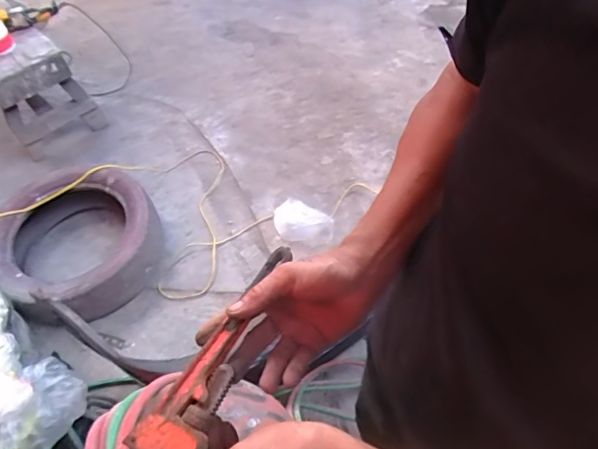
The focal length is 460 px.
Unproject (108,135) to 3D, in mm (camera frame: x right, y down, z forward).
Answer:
(-801, -375, 1930)

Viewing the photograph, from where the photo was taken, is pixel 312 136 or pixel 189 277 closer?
pixel 189 277

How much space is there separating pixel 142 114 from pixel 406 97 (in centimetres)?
115.3

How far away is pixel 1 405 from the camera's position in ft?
3.27

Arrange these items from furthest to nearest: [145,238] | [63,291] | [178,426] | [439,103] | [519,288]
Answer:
[145,238], [63,291], [439,103], [178,426], [519,288]

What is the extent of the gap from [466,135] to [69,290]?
1.32 m

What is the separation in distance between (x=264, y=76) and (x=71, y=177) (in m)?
0.98

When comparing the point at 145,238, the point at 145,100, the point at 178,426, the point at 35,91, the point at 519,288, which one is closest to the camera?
the point at 519,288

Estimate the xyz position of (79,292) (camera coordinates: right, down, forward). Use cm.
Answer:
(-63.9, 19.7, 134.1)

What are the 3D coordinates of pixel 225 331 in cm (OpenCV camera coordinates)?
(-6.4, 9.2, 39.8)

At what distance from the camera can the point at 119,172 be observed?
1.64m

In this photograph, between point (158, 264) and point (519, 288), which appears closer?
point (519, 288)

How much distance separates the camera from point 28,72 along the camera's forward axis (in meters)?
1.64

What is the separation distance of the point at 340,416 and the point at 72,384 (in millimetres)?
691

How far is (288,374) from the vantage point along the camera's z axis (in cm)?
39.5

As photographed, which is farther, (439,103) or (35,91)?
(35,91)

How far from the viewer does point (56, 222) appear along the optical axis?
5.385 ft

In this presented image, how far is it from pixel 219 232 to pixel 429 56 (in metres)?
1.34

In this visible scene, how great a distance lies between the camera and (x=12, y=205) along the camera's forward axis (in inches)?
58.75

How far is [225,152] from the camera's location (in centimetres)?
183.7

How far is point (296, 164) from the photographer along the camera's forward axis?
5.897 ft

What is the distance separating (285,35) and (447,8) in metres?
0.87

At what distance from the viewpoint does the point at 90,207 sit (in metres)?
1.69
